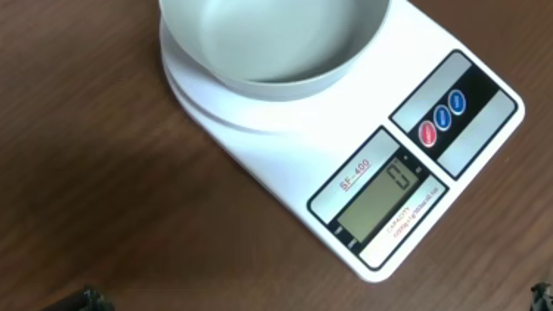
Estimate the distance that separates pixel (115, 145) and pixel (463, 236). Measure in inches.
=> Approximately 8.8 inches.
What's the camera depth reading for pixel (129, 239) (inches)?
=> Approximately 11.5 inches.
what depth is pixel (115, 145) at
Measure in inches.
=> Approximately 12.3 inches.
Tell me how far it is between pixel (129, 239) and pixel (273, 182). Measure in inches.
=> Approximately 3.7 inches.
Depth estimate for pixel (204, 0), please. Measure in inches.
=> Approximately 11.1 inches.
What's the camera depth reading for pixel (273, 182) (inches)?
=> Approximately 10.8 inches.
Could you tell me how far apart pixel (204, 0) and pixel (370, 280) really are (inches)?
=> Approximately 7.3 inches.
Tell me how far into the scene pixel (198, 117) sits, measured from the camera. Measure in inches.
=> Approximately 11.5 inches.
